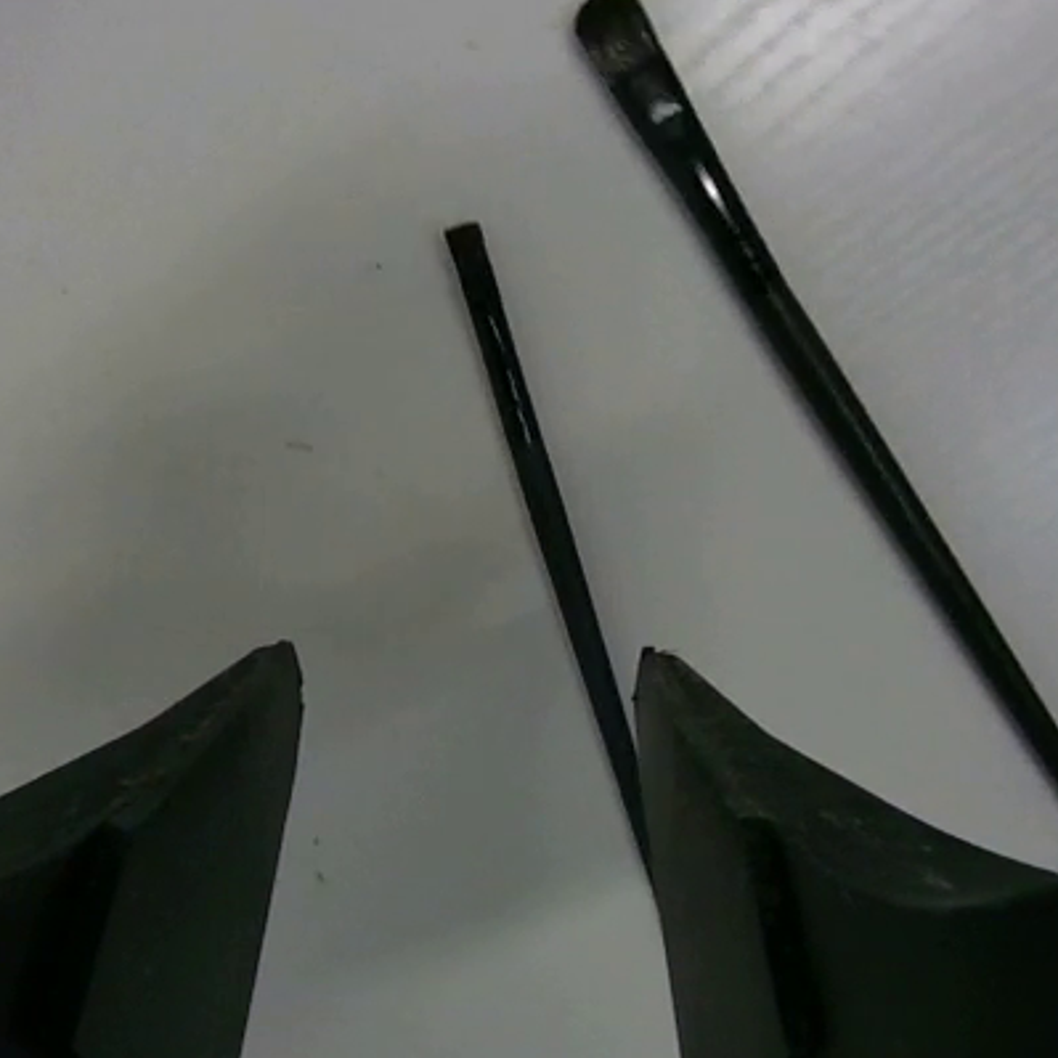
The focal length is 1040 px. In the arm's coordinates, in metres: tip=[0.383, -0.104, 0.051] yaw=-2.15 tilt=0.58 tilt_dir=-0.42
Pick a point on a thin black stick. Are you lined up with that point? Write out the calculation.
Thin black stick: pixel (613, 27)
Going straight down, the gripper lands at: (499, 574)
Error right in the picture ≈ 0.019 m
Error up in the picture ≈ 0.089 m
Picture right, in the arm's axes = (cos(yaw), sin(yaw)) = (cos(-2.15), sin(-2.15)) = (-0.547, -0.837)
Picture up, in the arm's axes = (-sin(yaw), cos(yaw)) = (0.837, -0.547)
Move = error right · picture right + error up · picture up = 0.019 · (-0.547, -0.837) + 0.089 · (0.837, -0.547) = (0.064, -0.065) m
Goal = tip + move = (0.383, -0.104) + (0.064, -0.065) = (0.447, -0.169) m
Length of the move = √(0.064² + (-0.065)²) = 0.091 m
Lined up (within 0.02 m)? 0.091 ≥ 0.02, so no
